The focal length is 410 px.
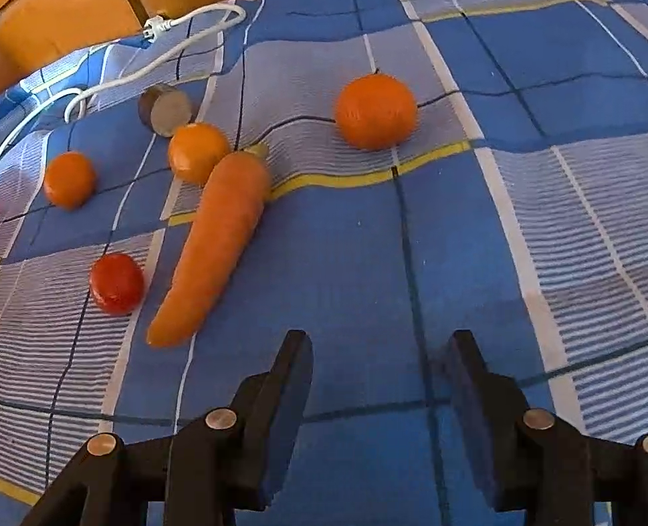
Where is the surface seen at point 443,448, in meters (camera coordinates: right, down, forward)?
(0.034, 0.056, 0.111)

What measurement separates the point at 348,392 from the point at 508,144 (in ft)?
0.436

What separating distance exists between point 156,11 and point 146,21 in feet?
0.071

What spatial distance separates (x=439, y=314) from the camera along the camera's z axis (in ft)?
0.450

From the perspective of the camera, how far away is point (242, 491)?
0.225ft

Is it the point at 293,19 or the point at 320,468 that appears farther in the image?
the point at 293,19

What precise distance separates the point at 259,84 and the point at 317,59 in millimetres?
44

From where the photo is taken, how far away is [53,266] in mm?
227

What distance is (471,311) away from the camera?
13.4cm

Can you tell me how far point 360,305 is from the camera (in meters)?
0.149

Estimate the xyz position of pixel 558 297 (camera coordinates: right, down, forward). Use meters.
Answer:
(0.081, 0.013, 0.126)

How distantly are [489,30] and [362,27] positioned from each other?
0.099m

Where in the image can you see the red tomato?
[118, 284]

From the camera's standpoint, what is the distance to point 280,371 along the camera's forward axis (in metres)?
0.100

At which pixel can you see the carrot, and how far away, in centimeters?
(214,246), 16.9 centimeters

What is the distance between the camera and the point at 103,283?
0.570ft

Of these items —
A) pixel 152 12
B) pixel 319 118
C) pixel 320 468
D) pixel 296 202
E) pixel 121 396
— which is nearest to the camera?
pixel 320 468

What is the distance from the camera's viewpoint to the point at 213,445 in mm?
74
